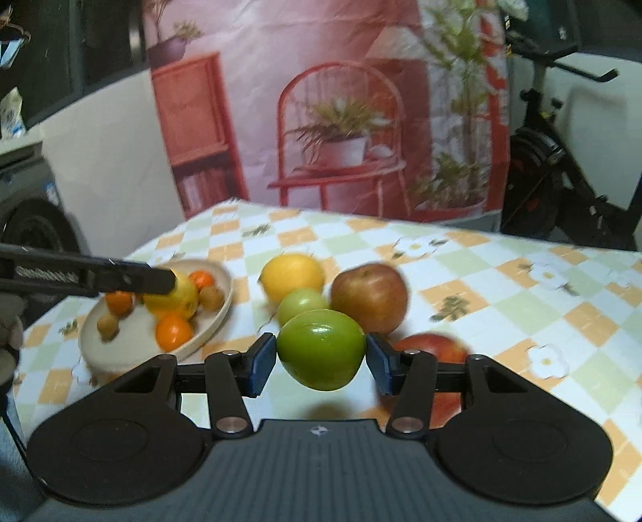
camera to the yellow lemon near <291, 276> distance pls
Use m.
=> ~0.267m.
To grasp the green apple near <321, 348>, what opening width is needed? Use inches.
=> ~1.6in.
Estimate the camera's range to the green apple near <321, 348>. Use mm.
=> ~126mm.
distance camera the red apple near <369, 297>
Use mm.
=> ~219mm.
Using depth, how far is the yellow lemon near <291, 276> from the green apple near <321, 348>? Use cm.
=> ~14.6cm.
